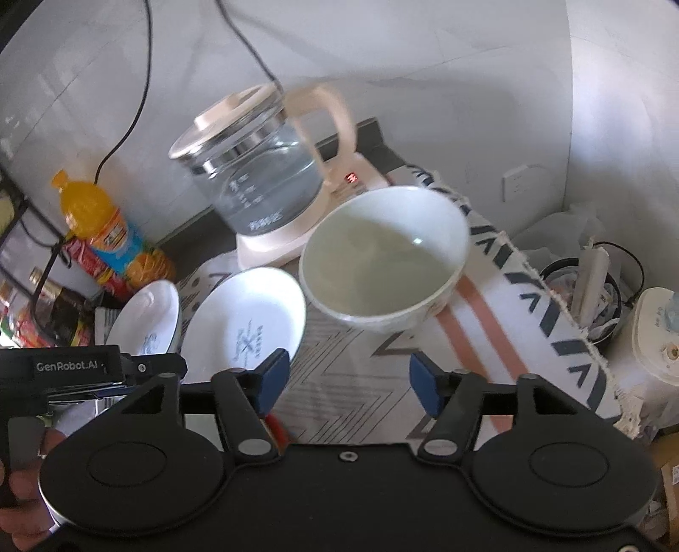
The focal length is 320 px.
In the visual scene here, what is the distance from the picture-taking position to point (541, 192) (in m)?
0.753

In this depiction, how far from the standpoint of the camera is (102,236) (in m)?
0.363

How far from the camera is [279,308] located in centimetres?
35.3

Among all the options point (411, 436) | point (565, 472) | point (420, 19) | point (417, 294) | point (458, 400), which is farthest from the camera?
point (420, 19)

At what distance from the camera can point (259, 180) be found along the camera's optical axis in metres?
0.314

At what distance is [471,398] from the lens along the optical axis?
2.99 inches

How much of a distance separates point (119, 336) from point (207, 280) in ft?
0.649

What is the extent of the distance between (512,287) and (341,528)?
0.911 feet

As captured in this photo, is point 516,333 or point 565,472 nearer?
point 565,472

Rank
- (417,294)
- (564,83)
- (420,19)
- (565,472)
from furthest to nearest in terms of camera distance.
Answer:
1. (564,83)
2. (420,19)
3. (417,294)
4. (565,472)

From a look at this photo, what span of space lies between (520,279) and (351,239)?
0.564 feet

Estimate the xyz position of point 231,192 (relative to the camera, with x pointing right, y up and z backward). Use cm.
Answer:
(-12.4, 9.3, -31.6)

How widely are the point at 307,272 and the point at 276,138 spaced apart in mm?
150

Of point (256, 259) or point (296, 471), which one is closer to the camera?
point (296, 471)

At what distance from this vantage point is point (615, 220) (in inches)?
24.45

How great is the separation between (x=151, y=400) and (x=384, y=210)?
278 millimetres

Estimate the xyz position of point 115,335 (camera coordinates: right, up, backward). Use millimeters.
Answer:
(-387, -93, -418)

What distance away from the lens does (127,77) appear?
0.971 feet

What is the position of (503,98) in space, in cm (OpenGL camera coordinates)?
(31.8, 37.1, -51.6)

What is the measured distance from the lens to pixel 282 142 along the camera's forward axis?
12.27 inches

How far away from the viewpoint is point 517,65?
1.522 ft

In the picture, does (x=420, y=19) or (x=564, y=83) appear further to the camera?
(x=564, y=83)

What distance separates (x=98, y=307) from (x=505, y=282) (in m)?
0.618
